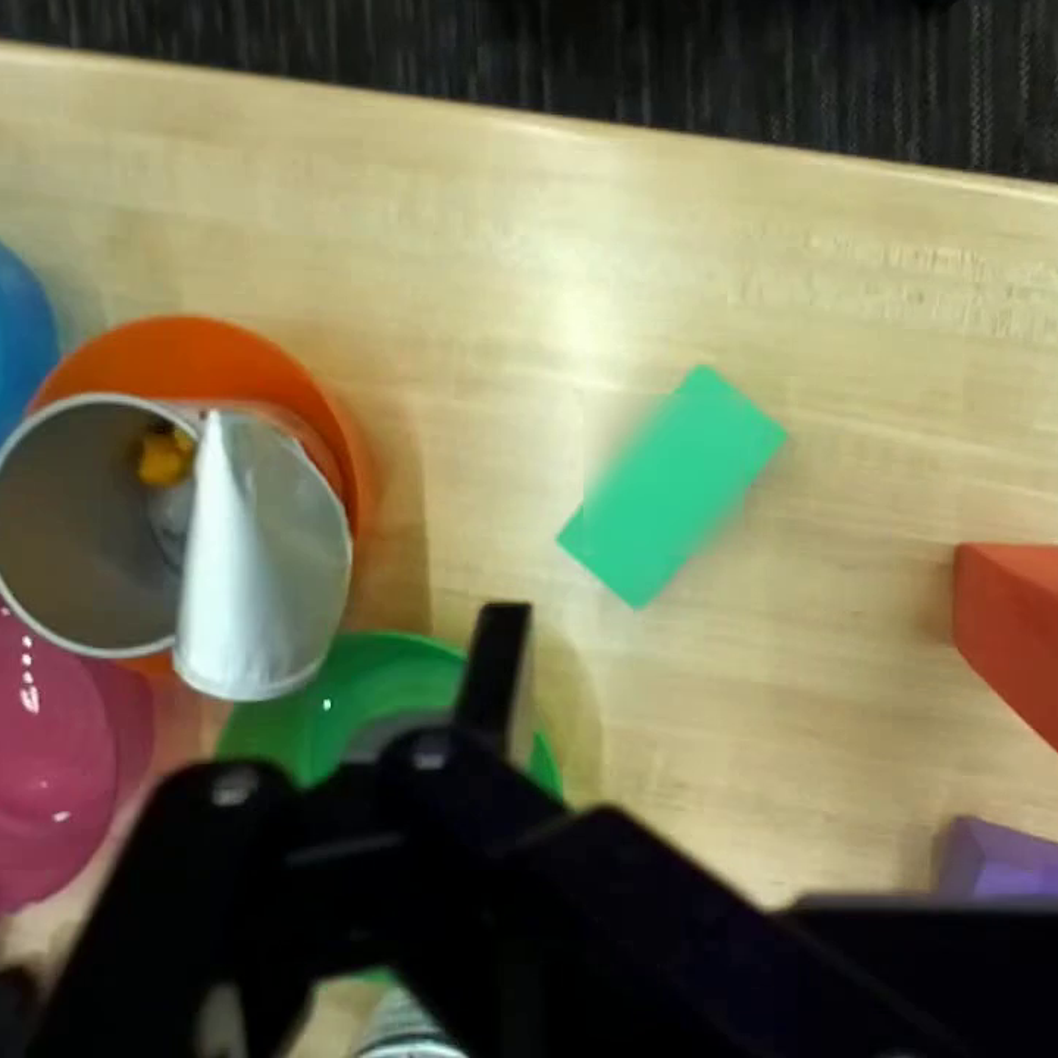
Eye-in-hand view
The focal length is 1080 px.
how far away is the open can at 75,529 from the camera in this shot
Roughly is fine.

Its depth is about 34 centimeters.

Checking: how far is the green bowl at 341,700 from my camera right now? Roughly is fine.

39 centimeters.

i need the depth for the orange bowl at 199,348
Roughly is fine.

It's about 35 centimeters away.

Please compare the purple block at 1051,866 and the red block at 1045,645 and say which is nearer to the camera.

The red block is nearer.

